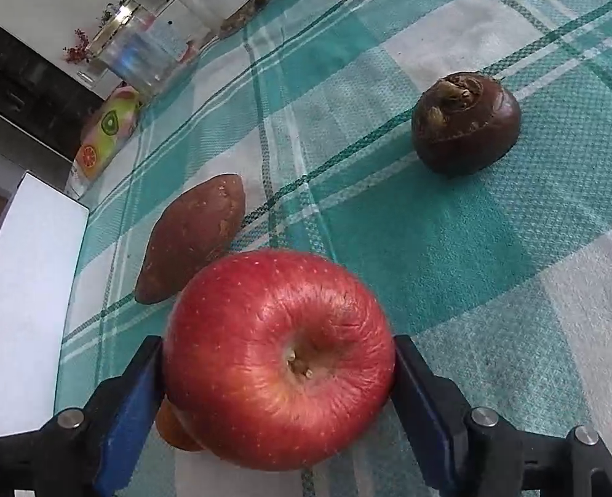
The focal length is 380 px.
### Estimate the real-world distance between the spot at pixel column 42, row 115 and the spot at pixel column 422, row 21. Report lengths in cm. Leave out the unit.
355.5

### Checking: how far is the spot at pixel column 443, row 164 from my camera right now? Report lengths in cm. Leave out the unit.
13.5

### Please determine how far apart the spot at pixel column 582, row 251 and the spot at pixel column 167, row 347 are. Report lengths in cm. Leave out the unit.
12.9

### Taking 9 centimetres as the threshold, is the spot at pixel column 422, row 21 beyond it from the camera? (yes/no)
Yes

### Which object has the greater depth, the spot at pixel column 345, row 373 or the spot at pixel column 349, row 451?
spot at pixel column 349, row 451

